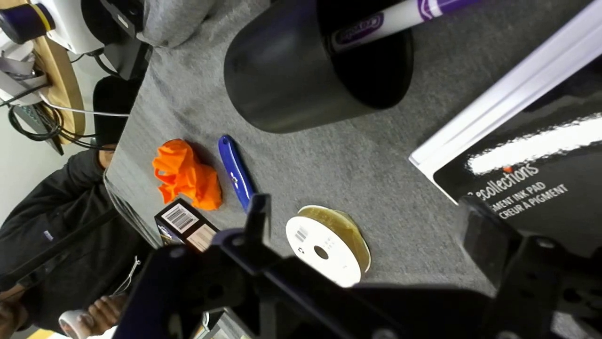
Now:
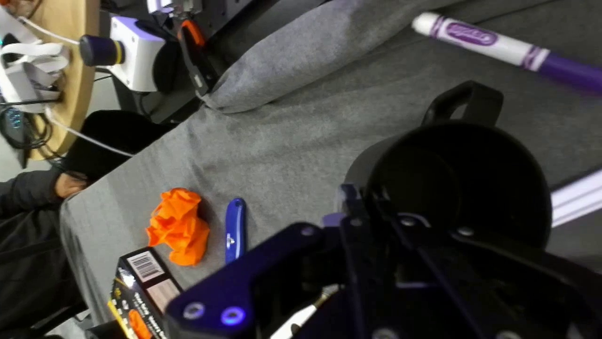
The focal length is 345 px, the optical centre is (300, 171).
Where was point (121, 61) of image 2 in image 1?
[51, 26]
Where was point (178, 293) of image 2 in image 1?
[216, 234]
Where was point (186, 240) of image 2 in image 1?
[193, 190]
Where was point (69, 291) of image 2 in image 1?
[150, 244]
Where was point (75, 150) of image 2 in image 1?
[99, 125]
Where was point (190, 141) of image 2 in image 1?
[160, 89]
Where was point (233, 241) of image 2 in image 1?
[237, 179]
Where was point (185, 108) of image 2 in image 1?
[142, 55]
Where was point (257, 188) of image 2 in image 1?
[237, 120]
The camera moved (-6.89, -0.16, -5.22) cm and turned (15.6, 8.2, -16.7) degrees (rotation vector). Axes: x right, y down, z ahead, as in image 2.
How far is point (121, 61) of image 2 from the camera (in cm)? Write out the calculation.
Match in image 1: (51, 26)
Lens distortion: small
With the camera's turn undone = (51, 26) rotated by (-15.6, -8.2, 16.7) degrees = (41, 46)
Shift in x = 41 - 121 = -80 px
Pixels from centre = 41 - 300 = -259 px
Depth = (focal length × move right - pixels from centre × move ahead) / shift = (345 × (-6.89) - (-259) × (-5.22)) / (-80) = (-2377.05 - 1351.98) / (-80) = -3729.03 / (-80) = 46.6 cm
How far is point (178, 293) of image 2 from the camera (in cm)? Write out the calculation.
Match in image 1: (216, 234)
Lens distortion: small
With the camera's turn undone = (216, 234) rotated by (-15.6, -8.2, 16.7) degrees = (120, 304)
Shift in x = 120 - 178 = -58 px
Pixels from centre = 120 - 300 = -180 px
Depth = (focal length × move right - pixels from centre × move ahead) / shift = (345 × (-6.89) - (-180) × (-5.22)) / (-58) = (-2377.05 - 939.6) / (-58) = -3316.65 / (-58) = 57.2 cm
